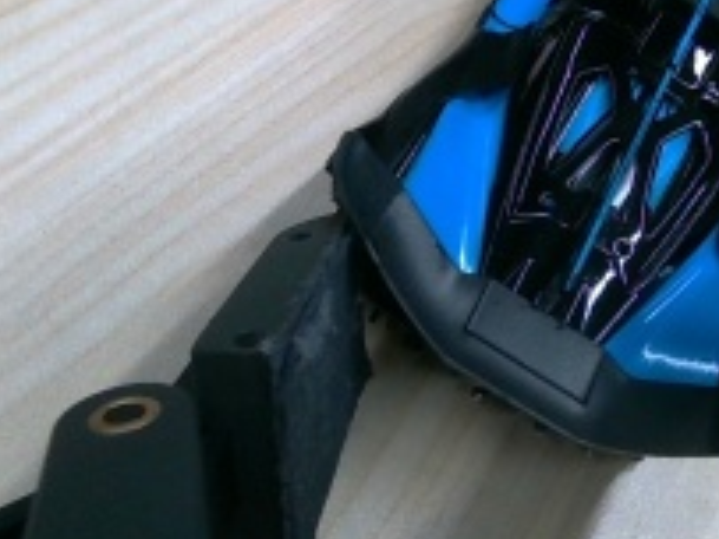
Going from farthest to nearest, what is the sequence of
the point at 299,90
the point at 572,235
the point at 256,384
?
the point at 299,90, the point at 572,235, the point at 256,384

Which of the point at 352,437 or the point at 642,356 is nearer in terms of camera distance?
the point at 642,356

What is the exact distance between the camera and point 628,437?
8.4 centimetres

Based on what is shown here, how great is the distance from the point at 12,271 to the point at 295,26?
0.067m

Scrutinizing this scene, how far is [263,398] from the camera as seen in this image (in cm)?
6.9

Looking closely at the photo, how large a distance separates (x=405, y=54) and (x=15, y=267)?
0.079 metres

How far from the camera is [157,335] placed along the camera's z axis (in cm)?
12.1

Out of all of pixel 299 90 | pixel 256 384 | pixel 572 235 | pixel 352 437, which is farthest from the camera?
pixel 299 90

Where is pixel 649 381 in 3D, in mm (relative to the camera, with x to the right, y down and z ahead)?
(34, 13, 87)

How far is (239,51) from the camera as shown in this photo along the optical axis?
0.147 m

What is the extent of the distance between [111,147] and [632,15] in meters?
0.086

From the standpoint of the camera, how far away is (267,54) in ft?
0.485

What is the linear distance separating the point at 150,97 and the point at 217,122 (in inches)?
0.47

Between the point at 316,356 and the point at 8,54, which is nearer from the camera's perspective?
the point at 316,356

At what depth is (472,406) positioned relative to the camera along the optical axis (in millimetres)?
124

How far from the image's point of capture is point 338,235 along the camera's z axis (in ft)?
0.297

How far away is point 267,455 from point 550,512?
6.4 cm

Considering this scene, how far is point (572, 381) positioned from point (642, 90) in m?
0.045

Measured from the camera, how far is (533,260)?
0.303ft

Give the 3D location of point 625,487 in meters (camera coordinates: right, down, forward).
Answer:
(0.043, 0.035, 0.121)

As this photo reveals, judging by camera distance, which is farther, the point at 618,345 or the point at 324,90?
the point at 324,90

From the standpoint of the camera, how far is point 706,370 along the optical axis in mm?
88

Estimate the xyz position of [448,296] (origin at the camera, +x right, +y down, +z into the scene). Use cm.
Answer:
(1.0, 0.3, 8.5)
